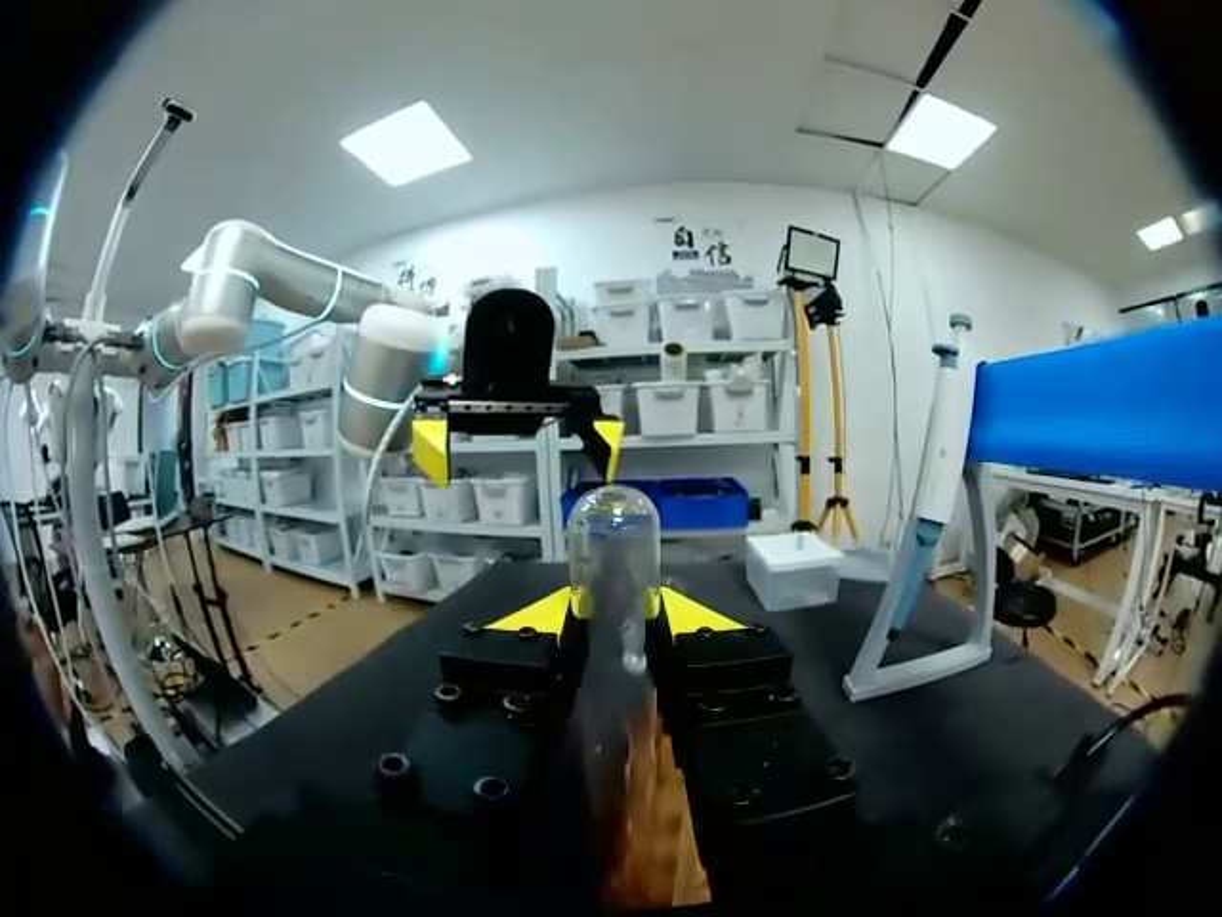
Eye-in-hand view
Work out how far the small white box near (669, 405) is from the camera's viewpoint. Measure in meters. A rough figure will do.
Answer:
1.7 meters
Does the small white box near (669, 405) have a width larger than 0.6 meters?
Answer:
nope
